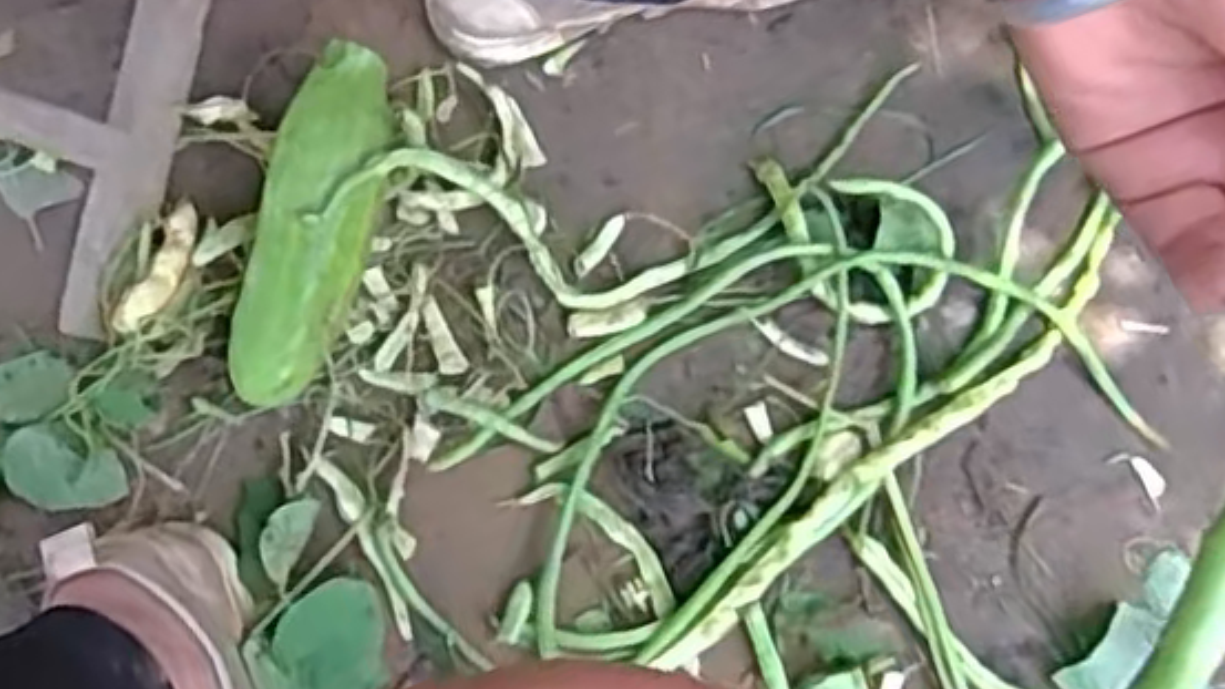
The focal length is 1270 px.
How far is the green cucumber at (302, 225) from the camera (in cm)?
61.2
